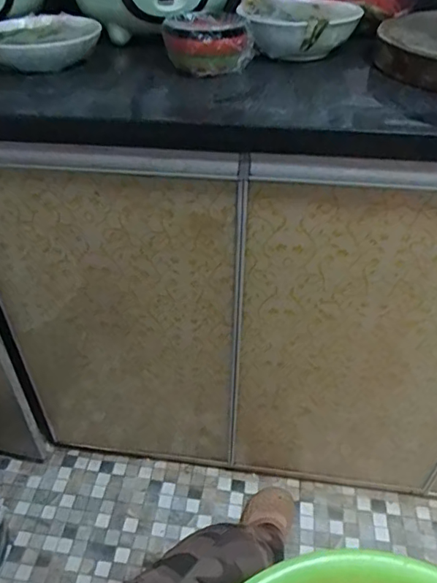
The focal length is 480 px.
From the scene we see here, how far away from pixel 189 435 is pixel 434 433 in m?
0.481

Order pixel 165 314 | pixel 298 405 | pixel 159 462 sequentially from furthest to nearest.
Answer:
pixel 159 462
pixel 298 405
pixel 165 314

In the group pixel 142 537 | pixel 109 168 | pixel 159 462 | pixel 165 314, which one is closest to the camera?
pixel 109 168

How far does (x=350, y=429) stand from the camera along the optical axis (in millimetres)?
927

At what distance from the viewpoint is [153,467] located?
1.090 meters

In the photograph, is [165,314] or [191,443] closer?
[165,314]

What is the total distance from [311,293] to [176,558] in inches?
15.35

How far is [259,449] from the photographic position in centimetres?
99.8

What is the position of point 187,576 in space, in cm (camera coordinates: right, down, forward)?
(-3.3, 30.2, 50.7)

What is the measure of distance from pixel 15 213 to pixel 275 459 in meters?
0.697

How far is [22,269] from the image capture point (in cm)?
77.7

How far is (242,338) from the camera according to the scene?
2.600 ft

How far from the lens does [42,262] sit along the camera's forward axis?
754 mm

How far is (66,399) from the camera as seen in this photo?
0.994 meters

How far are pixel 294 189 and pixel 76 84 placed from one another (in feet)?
1.121

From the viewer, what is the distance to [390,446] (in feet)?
3.085

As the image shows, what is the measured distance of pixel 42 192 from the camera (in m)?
0.658

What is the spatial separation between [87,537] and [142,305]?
545mm

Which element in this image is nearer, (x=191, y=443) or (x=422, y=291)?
(x=422, y=291)

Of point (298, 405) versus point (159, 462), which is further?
point (159, 462)

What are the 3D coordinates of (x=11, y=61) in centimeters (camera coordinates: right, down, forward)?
(-29.4, -32.6, 68.4)

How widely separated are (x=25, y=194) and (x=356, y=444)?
755 mm

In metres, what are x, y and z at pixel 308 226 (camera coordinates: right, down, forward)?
(0.117, -0.085, 0.637)
